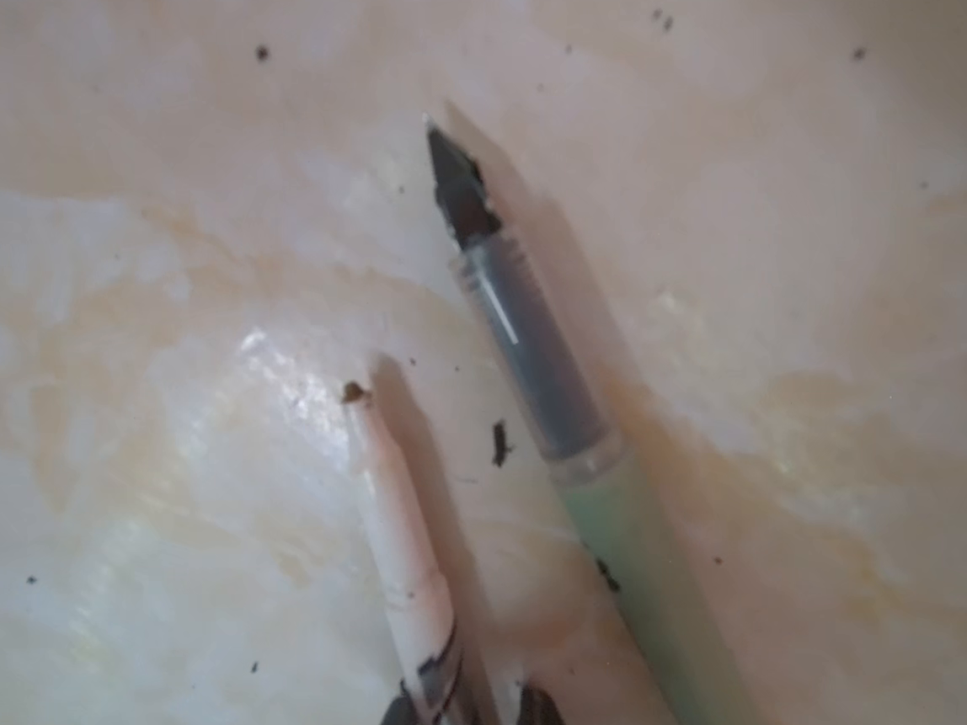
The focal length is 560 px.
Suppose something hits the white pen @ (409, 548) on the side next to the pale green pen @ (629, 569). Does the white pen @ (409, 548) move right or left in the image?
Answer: Left
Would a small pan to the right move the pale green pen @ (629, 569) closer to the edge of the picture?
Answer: No
